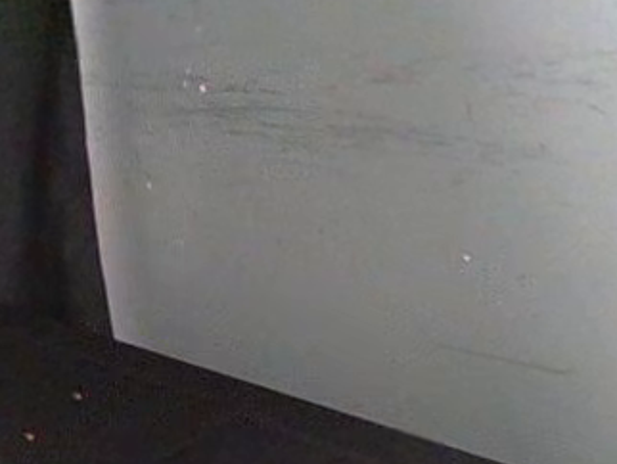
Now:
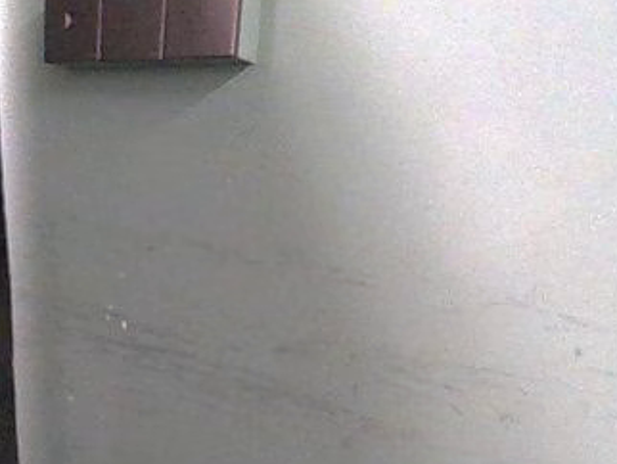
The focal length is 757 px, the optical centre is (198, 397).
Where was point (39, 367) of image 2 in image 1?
[115, 157]
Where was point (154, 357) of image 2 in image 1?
[238, 119]
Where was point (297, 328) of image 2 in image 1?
[401, 48]
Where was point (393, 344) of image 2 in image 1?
[518, 42]
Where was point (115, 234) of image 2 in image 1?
out of view
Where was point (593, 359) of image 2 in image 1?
out of view
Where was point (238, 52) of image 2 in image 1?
out of view
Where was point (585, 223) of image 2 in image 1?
out of view
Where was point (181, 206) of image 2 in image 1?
out of view
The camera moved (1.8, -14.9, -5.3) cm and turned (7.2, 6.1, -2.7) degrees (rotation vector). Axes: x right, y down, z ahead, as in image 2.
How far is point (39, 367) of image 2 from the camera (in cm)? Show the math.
Same point in image 1: (115, 157)
Lens distortion: small
Without the rotation = (115, 157) rotated by (-7.2, -6.1, 2.7) degrees = (45, 250)
Shift in y = 250 - 367 = -117 px
Pixels from centre = 250 - 397 = -147 px
Depth = (focal length · move down - pixels from centre · move ahead) / shift = (757 · (-14.9) - (-147) · (-5.3)) / (-117) = (-11279.3 - 779.1) / (-117) = -12058.4 / (-117) = 103.1 cm
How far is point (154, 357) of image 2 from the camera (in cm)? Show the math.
Same point in image 1: (238, 119)
Lens distortion: small
Without the rotation = (238, 119) rotated by (-7.2, -6.1, 2.7) degrees = (168, 223)
Shift in y = 223 - 357 = -134 px
Pixels from centre = 223 - 397 = -174 px
Depth = (focal length · move down - pixels from centre · move ahead) / shift = (757 · (-14.9) - (-174) · (-5.3)) / (-134) = (-11279.3 - 922.2) / (-134) = -12201.5 / (-134) = 91.1 cm
